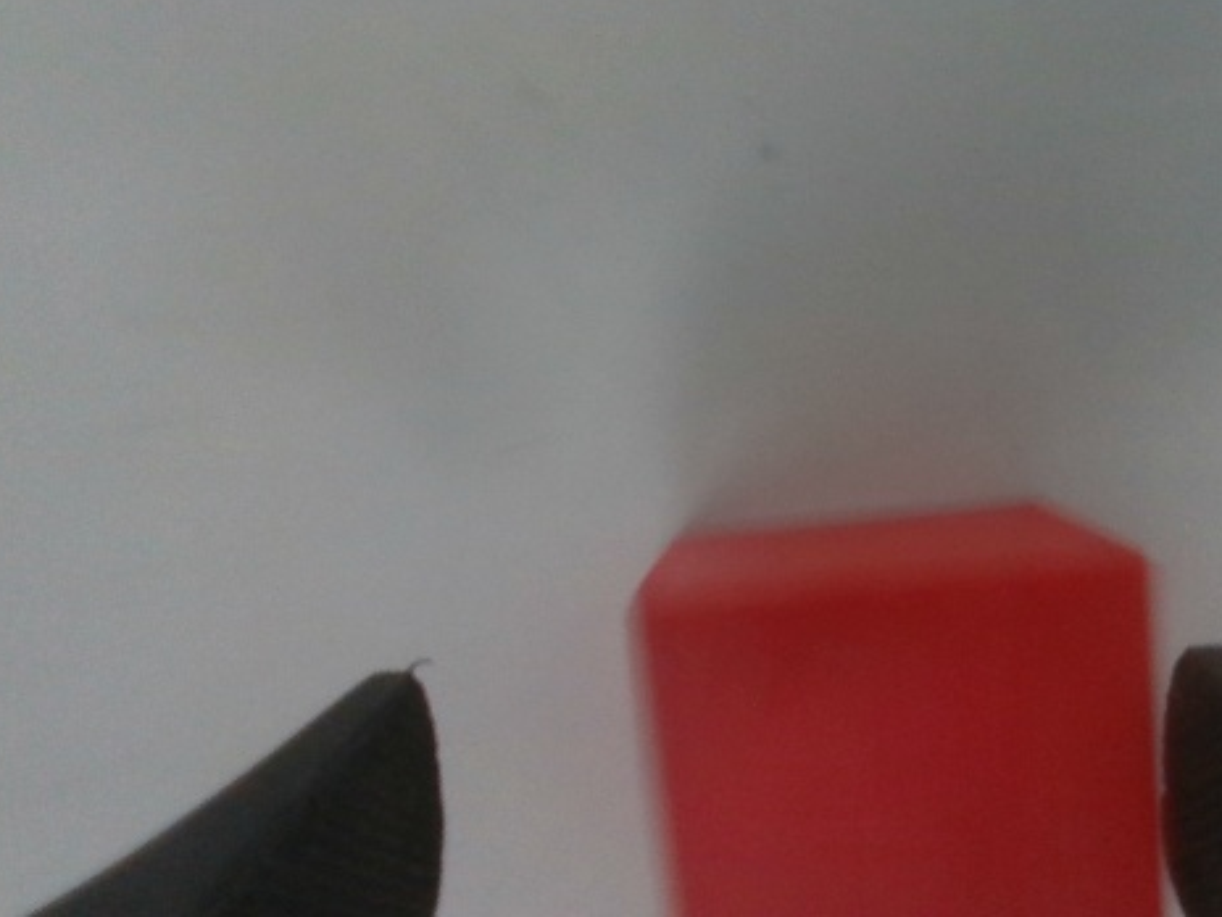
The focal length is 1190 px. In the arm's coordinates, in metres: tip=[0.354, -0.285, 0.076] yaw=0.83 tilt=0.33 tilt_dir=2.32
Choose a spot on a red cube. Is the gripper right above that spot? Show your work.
Red cube: pixel (902, 662)
Spot straight below the gripper: (803, 683)
Error right in the picture ≈ 0.011 m
Error up in the picture ≈ 0.002 m
Picture right, in the arm's axes = (cos(yaw), sin(yaw)) = (cos(0.83), sin(0.83)) = (0.675, 0.738)
Picture up, in the arm's axes = (-sin(yaw), cos(yaw)) = (-0.738, 0.675)
Move = error right × picture right + error up × picture up = 0.011 × (0.675, 0.738) + 0.002 × (-0.738, 0.675) = (0.006, 0.009) m
Goal = tip + move = (0.354, -0.285) + (0.006, 0.009) = (0.360, -0.276) m
Length of the move = √(0.006² + 0.009²) = 0.011 m
Lined up (within 0.02 m)? 0.011 < 0.02, so yes
